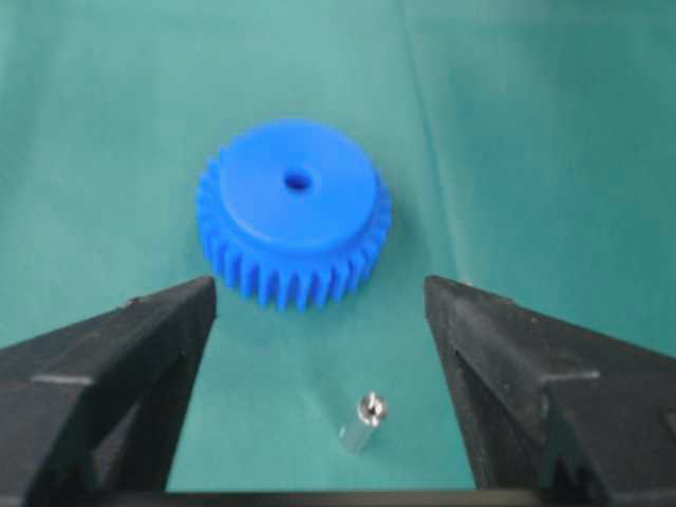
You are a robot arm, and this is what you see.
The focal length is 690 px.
### Which has the larger distance to the camera, the point at [406, 189] or the point at [501, 472]?
A: the point at [406, 189]
B: the point at [501, 472]
A

### please estimate depth for the point at [587, 173]
A: 20 centimeters
B: 38 centimeters
C: 74 centimeters
D: 10 centimeters
B

### What's the distance to the point at [233, 45] from the camera position?
A: 40 centimeters
B: 26 centimeters
A

### Checking: how far is the point at [148, 259] from my camera right now?
A: 7 centimeters
B: 32 centimeters
C: 15 centimeters
D: 3 centimeters
B

### the depth at the point at [575, 244]?
A: 16 centimeters
B: 35 centimeters
B

### how far away is the point at [161, 161] from the camera in this shot
A: 98 centimeters
B: 70 centimeters
C: 35 centimeters
D: 50 centimeters
C

